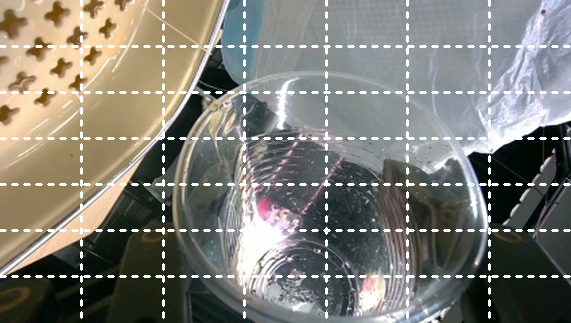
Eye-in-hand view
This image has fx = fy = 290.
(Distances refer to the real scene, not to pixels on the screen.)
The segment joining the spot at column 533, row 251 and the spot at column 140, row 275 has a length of 9 cm.
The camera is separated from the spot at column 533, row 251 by 7 cm.
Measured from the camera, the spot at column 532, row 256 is 7 cm away.
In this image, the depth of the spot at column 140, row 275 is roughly 6 cm.
